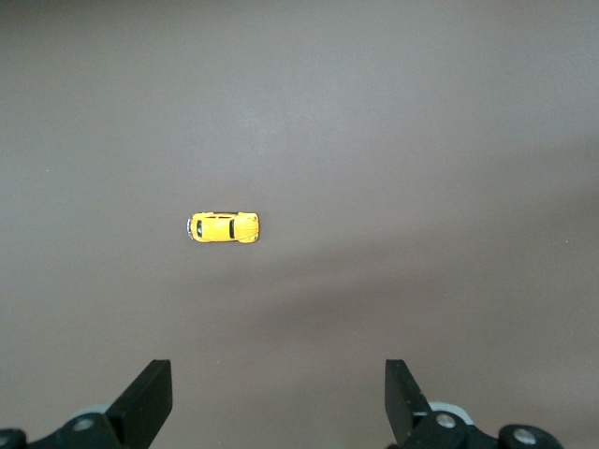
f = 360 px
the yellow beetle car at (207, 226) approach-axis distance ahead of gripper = 0.39 m.
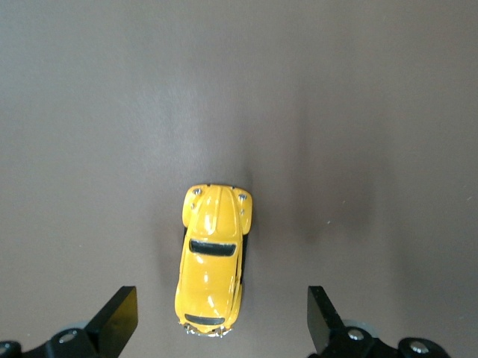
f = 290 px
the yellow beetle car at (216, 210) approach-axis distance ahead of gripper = 0.02 m.
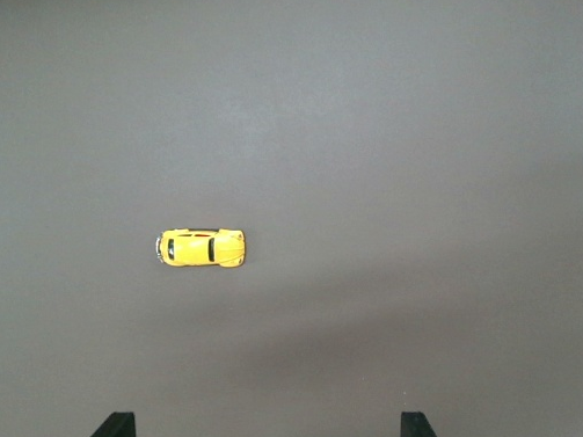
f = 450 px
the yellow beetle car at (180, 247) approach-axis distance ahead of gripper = 0.39 m.
